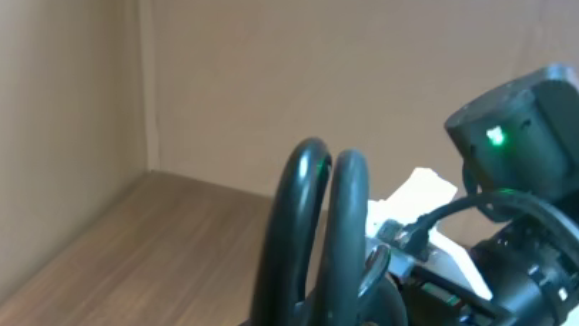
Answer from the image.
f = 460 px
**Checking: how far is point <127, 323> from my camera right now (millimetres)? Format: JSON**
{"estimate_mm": 631}

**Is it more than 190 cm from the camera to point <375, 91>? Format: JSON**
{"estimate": false}

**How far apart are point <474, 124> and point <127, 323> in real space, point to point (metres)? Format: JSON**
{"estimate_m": 0.559}

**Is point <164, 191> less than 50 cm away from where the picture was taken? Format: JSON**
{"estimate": false}

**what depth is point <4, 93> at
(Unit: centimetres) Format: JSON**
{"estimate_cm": 59.9}

